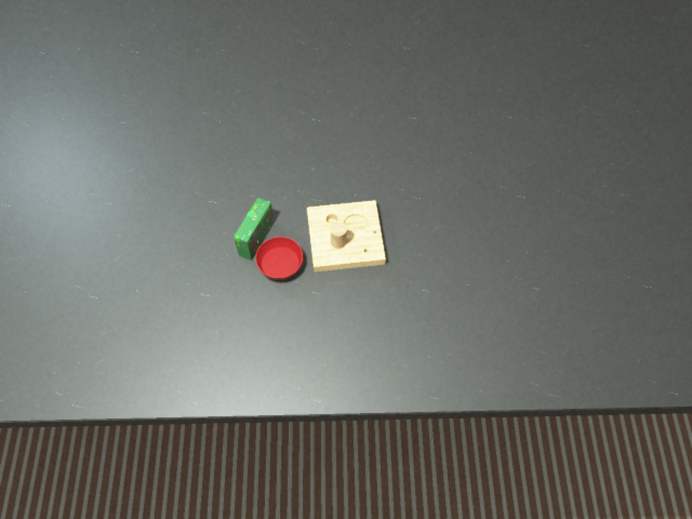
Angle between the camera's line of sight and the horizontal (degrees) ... 61
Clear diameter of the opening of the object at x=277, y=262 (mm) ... 68
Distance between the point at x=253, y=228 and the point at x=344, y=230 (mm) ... 133
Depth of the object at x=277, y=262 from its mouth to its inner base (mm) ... 18
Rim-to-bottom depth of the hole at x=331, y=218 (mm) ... 15
